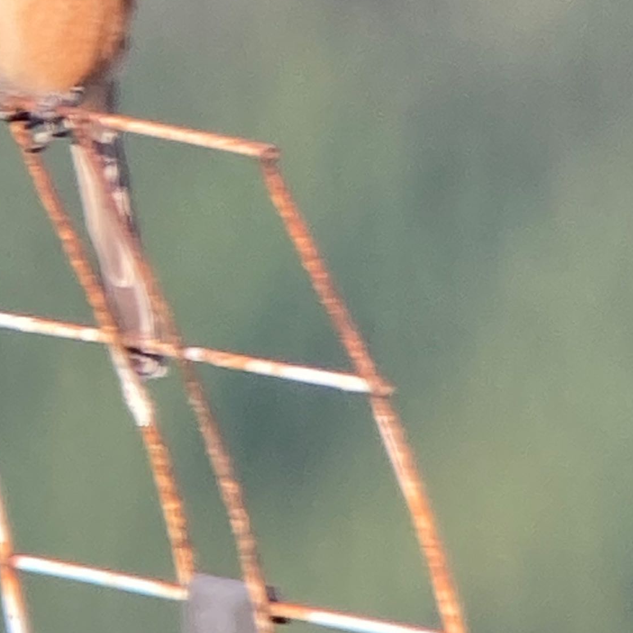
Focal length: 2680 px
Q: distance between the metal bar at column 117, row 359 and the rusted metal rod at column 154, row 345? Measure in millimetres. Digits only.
70
